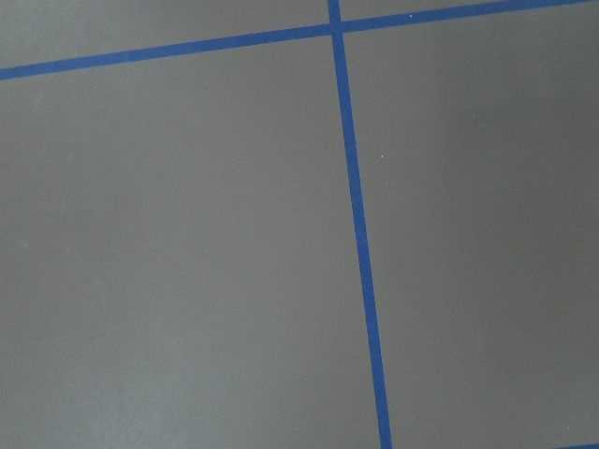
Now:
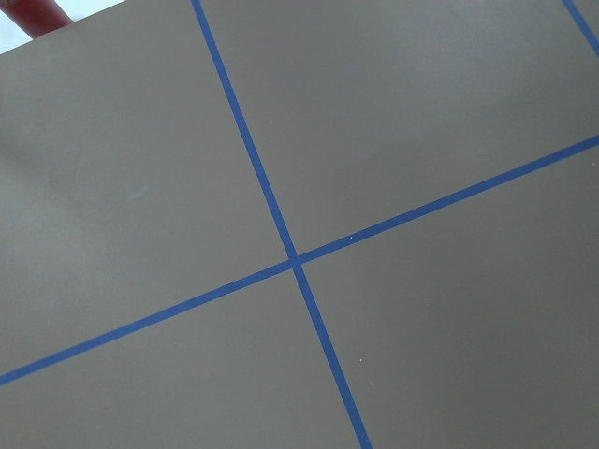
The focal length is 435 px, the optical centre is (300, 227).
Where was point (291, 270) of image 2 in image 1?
[329, 37]
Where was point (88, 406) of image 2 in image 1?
[60, 134]
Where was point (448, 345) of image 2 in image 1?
[482, 165]
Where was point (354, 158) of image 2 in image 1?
out of view
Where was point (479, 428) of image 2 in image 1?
[485, 256]
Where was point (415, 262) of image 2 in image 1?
[475, 64]
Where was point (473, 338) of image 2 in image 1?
[510, 163]
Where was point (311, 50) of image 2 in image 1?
out of view
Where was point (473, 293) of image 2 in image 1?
[527, 115]
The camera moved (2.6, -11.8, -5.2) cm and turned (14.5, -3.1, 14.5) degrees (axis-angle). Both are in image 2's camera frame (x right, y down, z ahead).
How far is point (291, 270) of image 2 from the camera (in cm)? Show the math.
Same point in image 1: (329, 37)
Lens distortion: small
Without the rotation = (329, 37) rotated by (-14.5, 3.1, -14.5) degrees = (318, 152)
Shift in y = 152 - 270 = -118 px
Pixels from centre = 152 - 227 = -75 px
Depth = (focal length * move down - pixels from centre * move ahead) / shift = (435 * (-11.8) - (-75) * (-5.2)) / (-118) = (-5133 - 390) / (-118) = -5523 / (-118) = 46.8 cm
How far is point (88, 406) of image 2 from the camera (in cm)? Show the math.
Same point in image 1: (60, 134)
Lens distortion: small
Without the rotation = (60, 134) rotated by (-14.5, 3.1, -14.5) degrees = (89, 303)
Shift in y = 303 - 406 = -103 px
Pixels from centre = 303 - 227 = 76 px
Depth = (focal length * move down - pixels from centre * move ahead) / shift = (435 * (-11.8) - 76 * (-5.2)) / (-103) = (-5133 - (-395.2)) / (-103) = -4737.8 / (-103) = 46.0 cm
